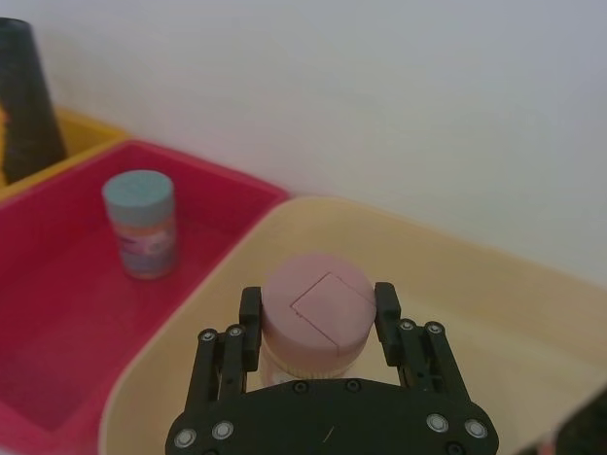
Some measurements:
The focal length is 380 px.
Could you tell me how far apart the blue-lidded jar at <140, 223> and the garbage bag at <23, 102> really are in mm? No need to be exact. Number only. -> 156
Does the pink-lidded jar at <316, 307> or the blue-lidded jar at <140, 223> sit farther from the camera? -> blue-lidded jar
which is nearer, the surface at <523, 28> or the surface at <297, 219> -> surface at <523, 28>
